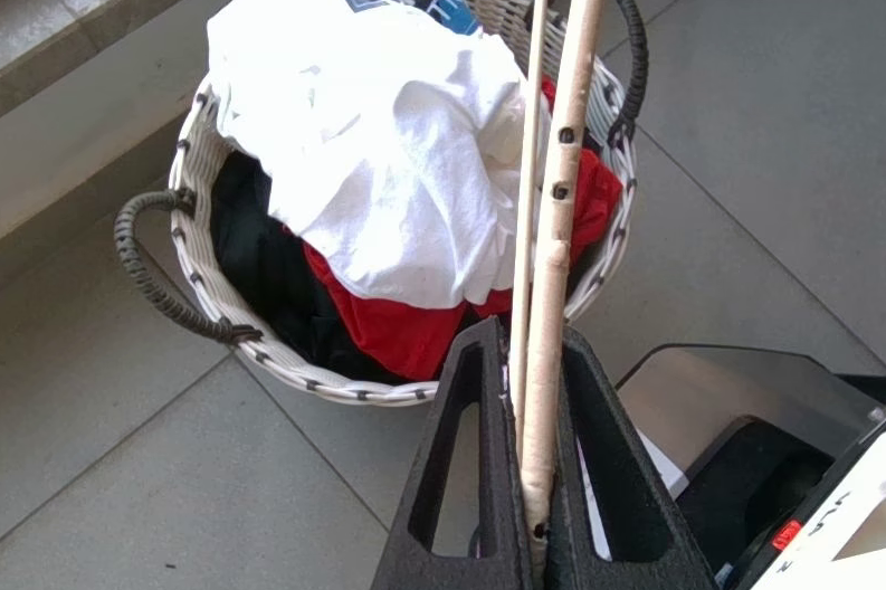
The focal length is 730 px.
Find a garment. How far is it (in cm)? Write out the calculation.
Pixel: (365, 98)
Opposite edges: (351, 293), (368, 8)
Span in pixels = sqrt((368 - 351)^2 + (293 - 8)^2) = 286 px
Actual span ≈ 18.2 cm
Distance from the camera = focal length * actual span / span in pixels = 730 * 18.2 / 286 = 46.5 cm
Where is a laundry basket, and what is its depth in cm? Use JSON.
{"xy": [221, 320], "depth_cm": 52.6}
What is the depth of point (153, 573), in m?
0.790
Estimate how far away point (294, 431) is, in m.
0.839
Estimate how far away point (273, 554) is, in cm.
80.7
